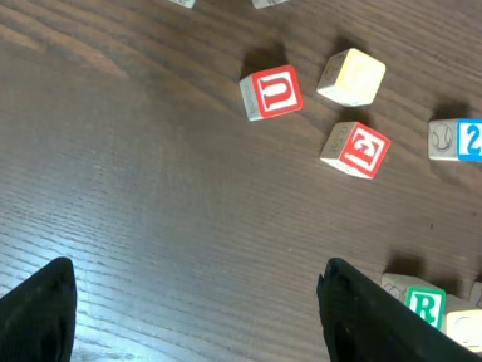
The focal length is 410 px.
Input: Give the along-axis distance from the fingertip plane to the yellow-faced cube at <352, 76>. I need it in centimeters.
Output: 19.5 centimeters
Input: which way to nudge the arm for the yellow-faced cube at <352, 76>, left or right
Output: Right
